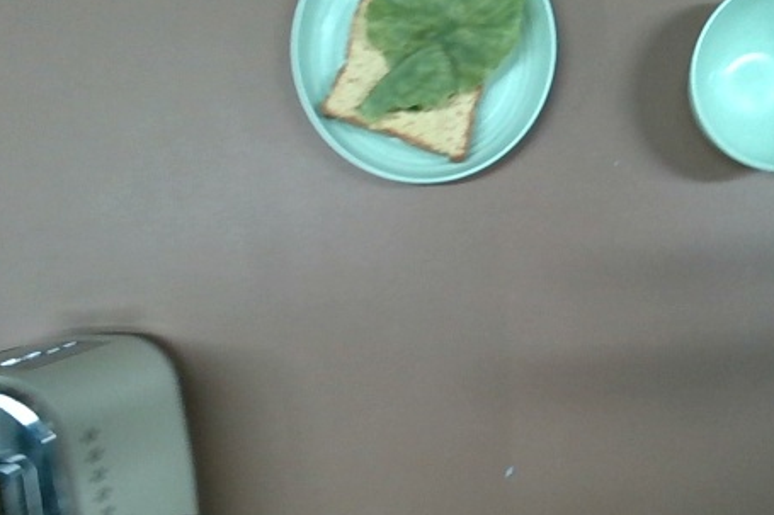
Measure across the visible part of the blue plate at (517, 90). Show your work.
Physical span ≈ 20.1 cm
Edge pixels: (291, 46), (555, 46)
Apparent span = 555 − 291 = 264 px
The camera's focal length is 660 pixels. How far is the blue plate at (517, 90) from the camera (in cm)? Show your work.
Distance from the camera = focal length × physical span / apparent span = 660 × 20.1 / 264 = 50.3 cm
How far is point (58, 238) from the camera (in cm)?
54.7
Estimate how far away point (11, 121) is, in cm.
53.6
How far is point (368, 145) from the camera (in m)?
0.52
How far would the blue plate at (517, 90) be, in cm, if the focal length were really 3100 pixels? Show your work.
Distance from the camera = focal length × physical span / apparent span = 3100 × 20.1 / 264 = 236.0 cm
